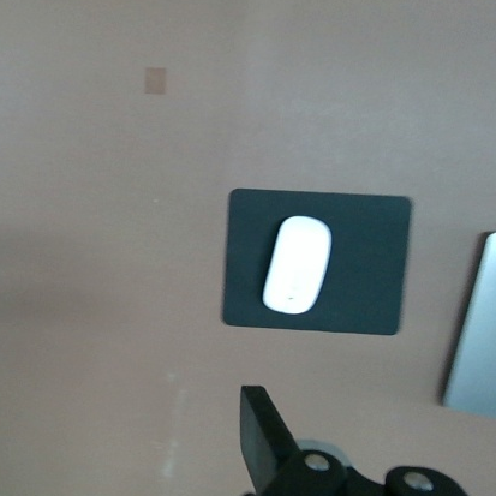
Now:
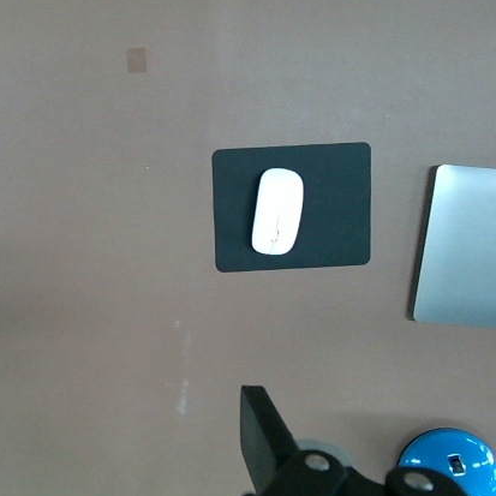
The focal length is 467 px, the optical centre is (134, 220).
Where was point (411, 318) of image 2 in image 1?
[442, 404]
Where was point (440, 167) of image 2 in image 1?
[493, 234]
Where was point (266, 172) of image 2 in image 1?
[289, 219]
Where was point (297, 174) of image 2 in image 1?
[324, 225]
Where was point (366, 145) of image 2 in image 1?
[408, 201]
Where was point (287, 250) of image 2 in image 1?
[305, 309]
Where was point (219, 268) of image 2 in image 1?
[225, 320]
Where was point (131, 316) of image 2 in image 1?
[121, 362]
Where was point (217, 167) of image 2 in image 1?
[234, 208]
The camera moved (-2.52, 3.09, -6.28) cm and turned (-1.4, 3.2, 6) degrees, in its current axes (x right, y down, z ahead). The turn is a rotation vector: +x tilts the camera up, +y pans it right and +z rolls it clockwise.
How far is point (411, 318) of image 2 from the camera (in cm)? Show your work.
Match in image 1: (442, 404)
Lens distortion: small
Corrected for the turn = (442, 404) rotated by (1.4, -3.2, -6) degrees = (420, 355)
Parallax in y = 355 - 318 = 37 px
Pixels from centre = 355 - 220 = 135 px
Depth = (focal length × move down - pixels from centre × move ahead) / parallax = (467 × 3.09 - 135 × (-6.28)) / 37 = (1443.03 - (-847.8)) / 37 = 2290.83 / 37 = 61.9 cm
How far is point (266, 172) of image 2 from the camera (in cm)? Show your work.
Match in image 1: (289, 219)
Lens distortion: small
Corrected for the turn = (289, 219) rotated by (1.4, -3.2, -6) degrees = (259, 193)
Parallax in y = 193 - 172 = 21 px
Pixels from centre = 193 - 220 = -27 px
Depth = (focal length × move down - pixels from centre × move ahead) / parallax = (467 × 3.09 - (-27) × (-6.28)) / 21 = (1443.03 - 169.56) / 21 = 1273.47 / 21 = 60.6 cm
